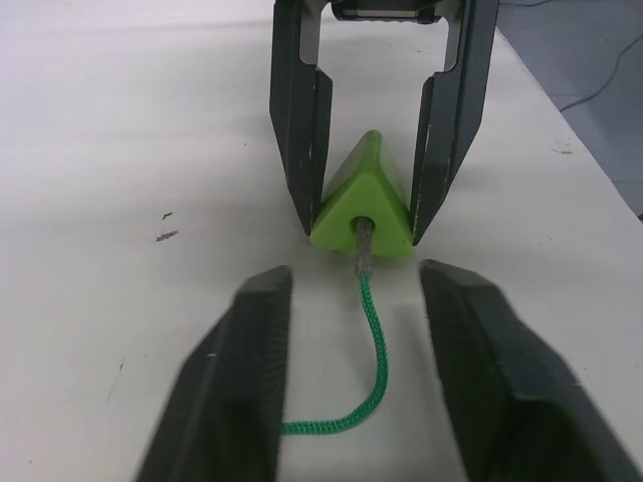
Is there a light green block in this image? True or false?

True

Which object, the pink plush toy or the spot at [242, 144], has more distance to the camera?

I can't find the pink plush toy in this picture.

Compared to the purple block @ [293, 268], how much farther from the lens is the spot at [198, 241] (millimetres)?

This image doesn't seem to have a purple block in it.

